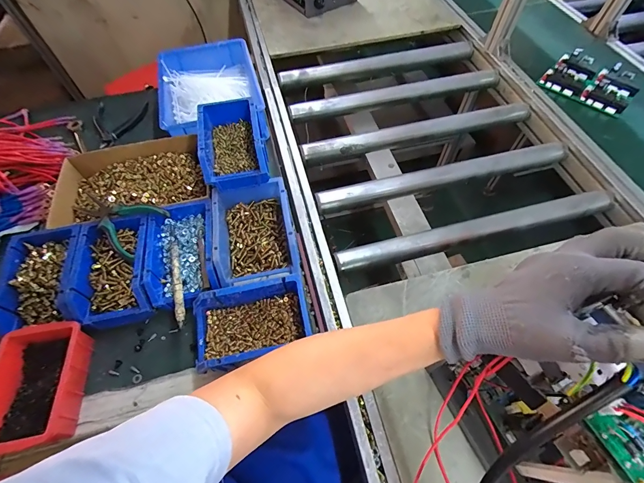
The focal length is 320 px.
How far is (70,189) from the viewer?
597 mm

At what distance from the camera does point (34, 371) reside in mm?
448

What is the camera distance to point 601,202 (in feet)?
2.149

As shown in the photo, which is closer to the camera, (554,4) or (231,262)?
(231,262)

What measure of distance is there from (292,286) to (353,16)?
0.951m

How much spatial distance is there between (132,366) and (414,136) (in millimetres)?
736

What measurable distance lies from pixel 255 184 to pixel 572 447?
515 mm

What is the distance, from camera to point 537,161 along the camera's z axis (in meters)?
0.716

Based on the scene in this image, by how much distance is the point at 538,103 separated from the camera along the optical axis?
81.3 centimetres

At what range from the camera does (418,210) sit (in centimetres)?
92.9

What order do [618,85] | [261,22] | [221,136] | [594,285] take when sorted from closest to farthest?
1. [594,285]
2. [221,136]
3. [618,85]
4. [261,22]

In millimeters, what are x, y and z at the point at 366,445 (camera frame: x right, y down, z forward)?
(60, 277, 435)

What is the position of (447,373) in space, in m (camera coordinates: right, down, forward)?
(0.179, 0.189, 0.459)

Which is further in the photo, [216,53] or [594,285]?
[216,53]

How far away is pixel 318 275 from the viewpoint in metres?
0.567

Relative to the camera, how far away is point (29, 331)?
44.6 centimetres

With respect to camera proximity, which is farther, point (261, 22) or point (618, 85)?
point (261, 22)

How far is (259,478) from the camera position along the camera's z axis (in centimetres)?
45.7

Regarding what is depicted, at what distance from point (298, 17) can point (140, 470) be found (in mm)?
1183

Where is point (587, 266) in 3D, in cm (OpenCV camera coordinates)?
(18.0, 1.7, 21.8)

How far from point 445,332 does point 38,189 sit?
0.739 m

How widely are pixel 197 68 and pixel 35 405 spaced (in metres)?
0.737

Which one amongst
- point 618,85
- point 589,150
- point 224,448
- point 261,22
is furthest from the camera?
point 261,22
